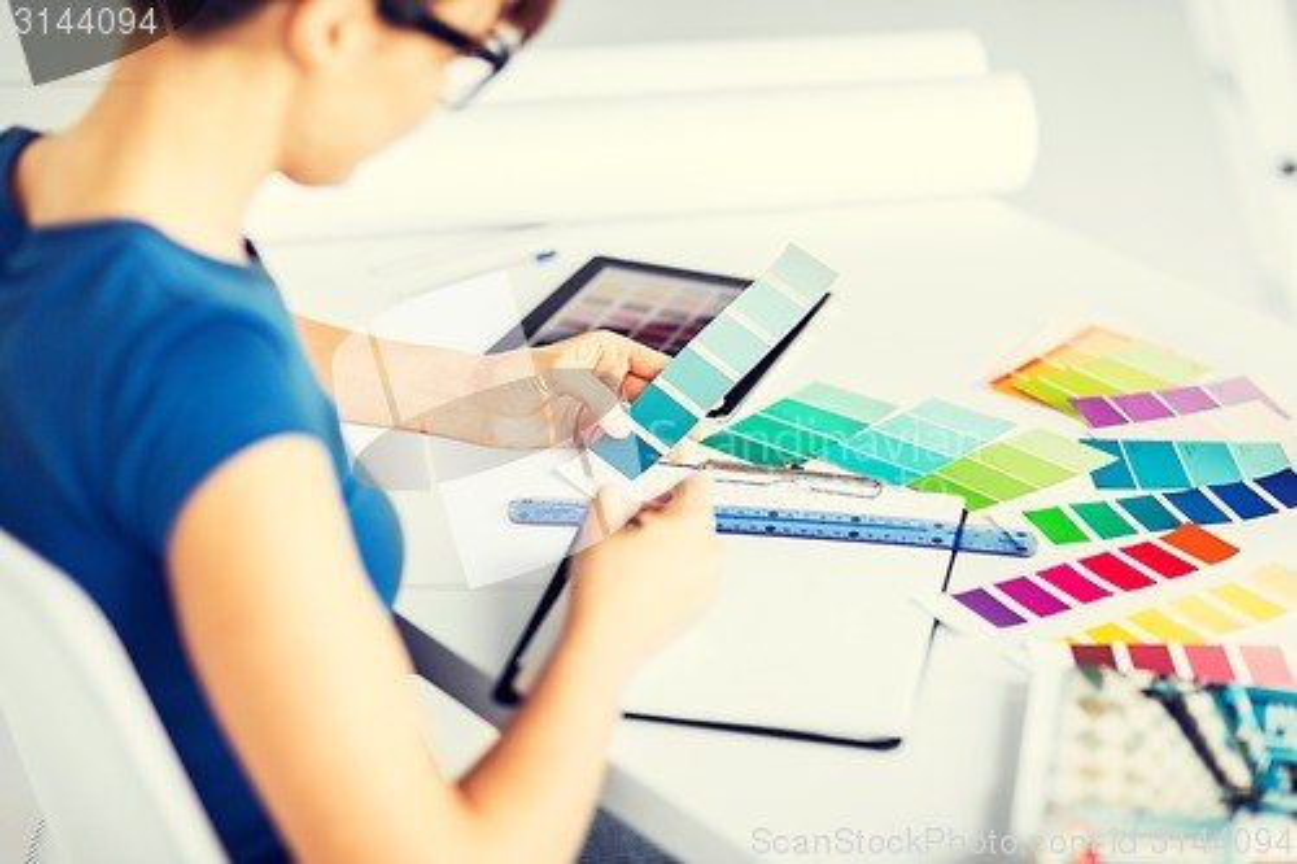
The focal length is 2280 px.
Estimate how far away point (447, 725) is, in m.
1.17
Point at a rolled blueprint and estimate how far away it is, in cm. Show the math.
Location: (693, 144)
Opposite edges: (265, 190), (1028, 105)
Span in pixels = √((1028 - 265)² + (190 - 105)²) = 768 px
Actual span ≈ 57.0 cm
Depth = focal length × actual span / span in pixels = 2280 × 57.0 / 768 = 169.2 cm
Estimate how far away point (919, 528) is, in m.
1.27
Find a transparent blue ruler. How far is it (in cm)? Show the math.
Location: (815, 525)
Opposite edges: (509, 504), (1033, 540)
Span in pixels = √((1033 - 509)² + (540 - 504)²) = 525 px
Actual span ≈ 29.1 cm
Depth = focal length × actual span / span in pixels = 2280 × 29.1 / 525 = 126.4 cm
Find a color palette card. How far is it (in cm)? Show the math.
Location: (1082, 585)
Opposite edges: (942, 621), (1233, 546)
Span in pixels = √((1233 - 942)² + (621 - 546)²) = 301 px
Actual span ≈ 16.3 cm
Depth = focal length × actual span / span in pixels = 2280 × 16.3 / 301 = 123.5 cm
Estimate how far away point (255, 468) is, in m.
0.97
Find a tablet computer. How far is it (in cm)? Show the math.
Location: (642, 312)
Opposite edges: (543, 302), (805, 325)
Span in pixels = √((805 - 543)² + (325 - 302)²) = 263 px
Actual span ≈ 17.6 cm
Depth = focal length × actual span / span in pixels = 2280 × 17.6 / 263 = 152.6 cm
